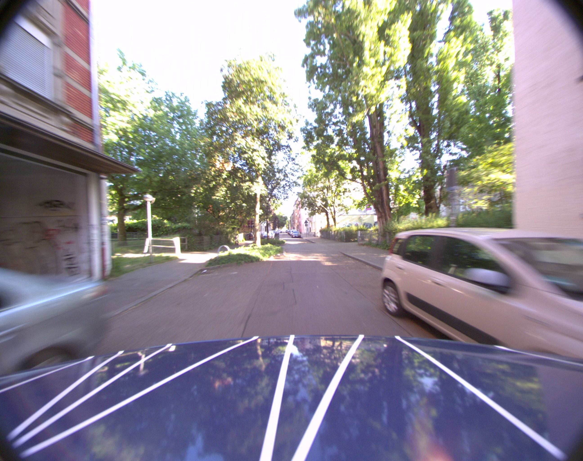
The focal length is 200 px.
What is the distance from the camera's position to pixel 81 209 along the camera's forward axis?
6128mm

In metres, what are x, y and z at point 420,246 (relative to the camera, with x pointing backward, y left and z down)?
(-3.00, -1.86, 0.20)

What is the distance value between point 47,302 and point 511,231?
896cm

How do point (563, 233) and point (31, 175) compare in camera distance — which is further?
point (31, 175)

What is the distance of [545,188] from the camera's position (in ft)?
15.4

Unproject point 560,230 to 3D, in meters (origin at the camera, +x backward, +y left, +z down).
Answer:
(-4.44, -5.81, -0.05)

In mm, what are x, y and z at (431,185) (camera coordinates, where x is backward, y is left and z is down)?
(-12938, -8798, -3011)

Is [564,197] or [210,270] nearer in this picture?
[564,197]

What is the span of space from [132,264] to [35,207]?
152 inches

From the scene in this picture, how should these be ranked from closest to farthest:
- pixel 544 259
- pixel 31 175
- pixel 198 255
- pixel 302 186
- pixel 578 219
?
pixel 544 259
pixel 578 219
pixel 31 175
pixel 198 255
pixel 302 186

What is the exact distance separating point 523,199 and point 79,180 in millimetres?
12104

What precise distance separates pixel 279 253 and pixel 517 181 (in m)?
10.2

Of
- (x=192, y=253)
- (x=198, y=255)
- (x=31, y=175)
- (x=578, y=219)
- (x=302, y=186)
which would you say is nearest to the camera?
(x=578, y=219)

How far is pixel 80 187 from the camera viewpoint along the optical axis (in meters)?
6.11

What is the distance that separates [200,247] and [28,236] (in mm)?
10418

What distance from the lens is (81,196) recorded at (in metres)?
6.11

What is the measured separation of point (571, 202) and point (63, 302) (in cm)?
853

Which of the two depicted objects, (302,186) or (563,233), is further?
(302,186)

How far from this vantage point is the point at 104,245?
677 centimetres

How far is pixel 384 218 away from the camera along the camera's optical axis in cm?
1491

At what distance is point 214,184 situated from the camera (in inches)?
537

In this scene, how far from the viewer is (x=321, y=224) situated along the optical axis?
38717 millimetres

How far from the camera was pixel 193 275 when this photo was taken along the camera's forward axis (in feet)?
25.9
